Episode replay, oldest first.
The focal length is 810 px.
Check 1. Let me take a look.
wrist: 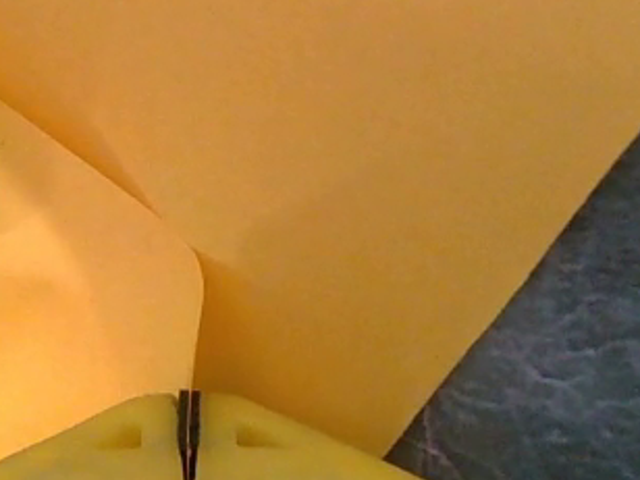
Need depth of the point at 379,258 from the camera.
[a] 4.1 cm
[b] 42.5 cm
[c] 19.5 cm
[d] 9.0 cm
[d]
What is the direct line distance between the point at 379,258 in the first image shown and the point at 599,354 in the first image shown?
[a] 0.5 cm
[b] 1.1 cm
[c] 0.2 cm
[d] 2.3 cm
[d]
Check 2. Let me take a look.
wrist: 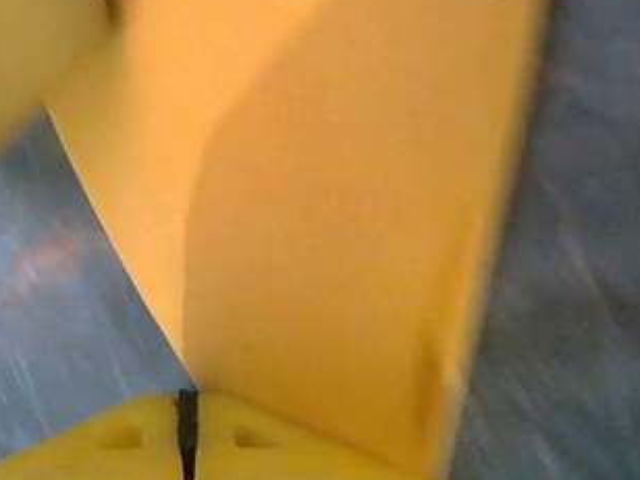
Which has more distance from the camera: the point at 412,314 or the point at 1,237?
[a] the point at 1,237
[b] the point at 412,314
[a]
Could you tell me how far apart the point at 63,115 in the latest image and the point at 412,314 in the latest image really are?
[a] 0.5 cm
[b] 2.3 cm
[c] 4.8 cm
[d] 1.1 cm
[c]
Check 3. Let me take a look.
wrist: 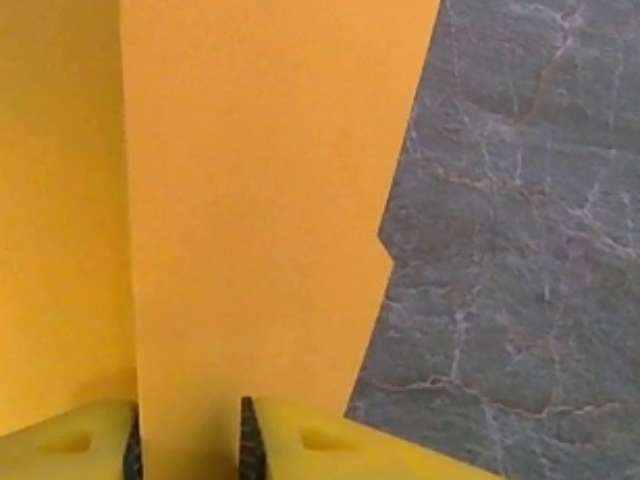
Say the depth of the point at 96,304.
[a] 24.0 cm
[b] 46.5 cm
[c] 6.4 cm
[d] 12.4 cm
[d]
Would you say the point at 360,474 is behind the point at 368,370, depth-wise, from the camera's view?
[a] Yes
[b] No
[b]
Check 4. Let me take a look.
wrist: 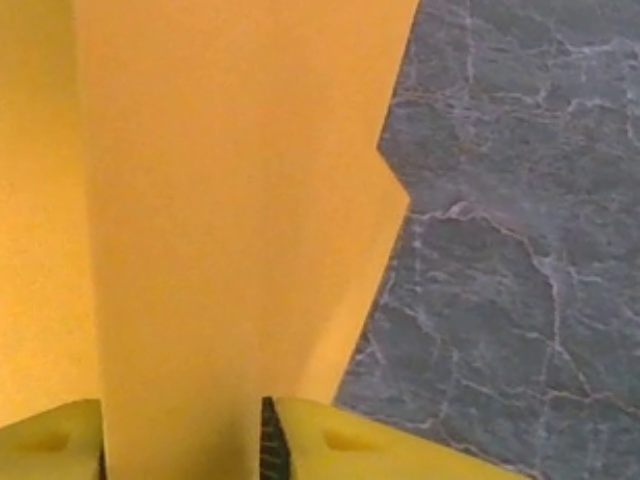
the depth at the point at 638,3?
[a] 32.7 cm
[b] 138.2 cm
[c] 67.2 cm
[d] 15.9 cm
[d]
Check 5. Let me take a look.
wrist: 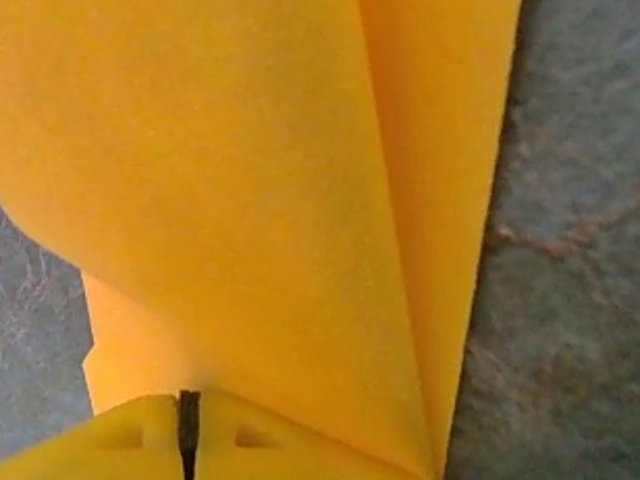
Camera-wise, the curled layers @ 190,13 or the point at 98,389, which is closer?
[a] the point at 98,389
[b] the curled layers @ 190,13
[b]
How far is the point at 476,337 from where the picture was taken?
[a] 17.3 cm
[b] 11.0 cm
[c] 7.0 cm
[c]
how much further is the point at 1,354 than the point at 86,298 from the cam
2.8 cm.
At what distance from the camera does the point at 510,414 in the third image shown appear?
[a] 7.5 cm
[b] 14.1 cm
[b]
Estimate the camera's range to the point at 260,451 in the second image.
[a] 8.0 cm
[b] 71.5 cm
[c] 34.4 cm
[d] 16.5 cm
[a]
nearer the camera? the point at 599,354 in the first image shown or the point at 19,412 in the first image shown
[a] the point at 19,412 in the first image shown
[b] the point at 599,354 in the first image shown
[b]
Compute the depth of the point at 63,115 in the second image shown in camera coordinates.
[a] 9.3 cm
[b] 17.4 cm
[a]
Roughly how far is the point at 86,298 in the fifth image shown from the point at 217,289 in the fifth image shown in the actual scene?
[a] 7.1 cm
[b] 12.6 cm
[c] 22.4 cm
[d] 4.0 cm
[d]
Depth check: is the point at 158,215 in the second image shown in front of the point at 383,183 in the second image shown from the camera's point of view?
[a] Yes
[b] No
[b]
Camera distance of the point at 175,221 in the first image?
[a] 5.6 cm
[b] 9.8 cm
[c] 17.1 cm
[b]
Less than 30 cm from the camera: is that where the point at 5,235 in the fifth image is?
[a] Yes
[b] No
[a]
